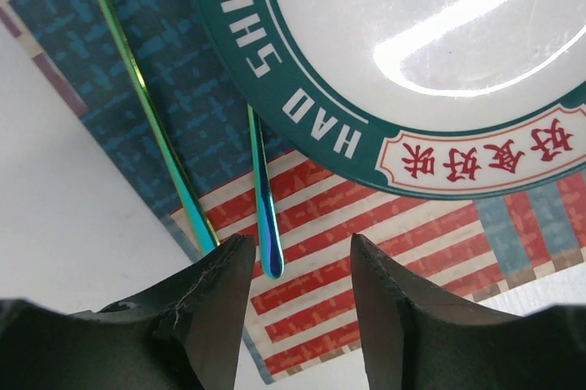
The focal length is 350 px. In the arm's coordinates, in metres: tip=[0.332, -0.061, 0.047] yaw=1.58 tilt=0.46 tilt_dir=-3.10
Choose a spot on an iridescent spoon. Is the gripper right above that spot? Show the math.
Iridescent spoon: pixel (268, 233)
Where the gripper would land: (301, 212)
Offset right in the image: about -0.016 m
Offset up in the image: about -0.010 m
Image right, in the arm's axes = (cos(yaw), sin(yaw)) = (cos(1.58), sin(1.58)) = (-0.009, 1.000)
Image up, in the arm's axes = (-sin(yaw), cos(yaw)) = (-1.000, -0.009)
Move = offset right * image right + offset up * image up = -0.016 * (-0.009, 1.000) + (-0.010) * (-1.000, -0.009) = (0.010, -0.016) m
Target = tip + move = (0.332, -0.061) + (0.010, -0.016) = (0.342, -0.077) m
Distance to move = sqrt(0.010^2 + (-0.016)^2) = 0.019 m
Lined up (within 0.02 m)? 0.019 < 0.02, so yes
